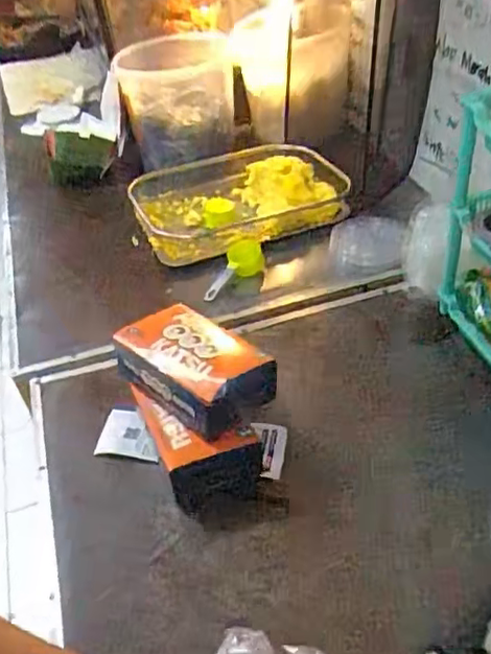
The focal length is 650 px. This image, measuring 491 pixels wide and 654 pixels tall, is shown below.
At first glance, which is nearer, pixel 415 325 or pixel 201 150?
pixel 415 325

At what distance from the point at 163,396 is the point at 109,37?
1386 mm

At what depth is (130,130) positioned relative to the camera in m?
1.38

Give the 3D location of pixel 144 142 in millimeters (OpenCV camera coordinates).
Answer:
(-216, -394, 1397)

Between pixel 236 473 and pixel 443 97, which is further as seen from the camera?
pixel 443 97

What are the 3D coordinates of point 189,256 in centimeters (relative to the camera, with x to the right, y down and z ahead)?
(-9.4, -11.8, 109.7)

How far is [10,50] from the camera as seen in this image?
242.2cm

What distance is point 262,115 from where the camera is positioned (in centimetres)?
157.9

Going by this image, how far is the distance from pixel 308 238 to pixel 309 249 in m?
0.03

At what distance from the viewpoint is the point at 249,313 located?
3.230 feet

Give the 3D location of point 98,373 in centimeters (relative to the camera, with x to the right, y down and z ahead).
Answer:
(-20.6, 6.5, 90.5)

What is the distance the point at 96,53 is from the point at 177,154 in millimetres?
621

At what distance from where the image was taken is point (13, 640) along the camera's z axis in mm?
418

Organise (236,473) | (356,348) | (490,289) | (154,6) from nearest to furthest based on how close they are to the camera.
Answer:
(236,473) < (490,289) < (356,348) < (154,6)

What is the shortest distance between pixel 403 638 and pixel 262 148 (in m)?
0.91

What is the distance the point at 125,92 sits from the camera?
1309 mm

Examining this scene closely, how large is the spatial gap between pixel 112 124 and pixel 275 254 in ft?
1.88

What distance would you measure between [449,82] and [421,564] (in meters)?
0.70

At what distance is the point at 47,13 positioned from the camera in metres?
2.17

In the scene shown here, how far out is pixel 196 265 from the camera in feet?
3.61

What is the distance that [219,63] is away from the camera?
1468mm

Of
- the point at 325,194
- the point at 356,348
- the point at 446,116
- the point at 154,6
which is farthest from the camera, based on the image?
the point at 154,6
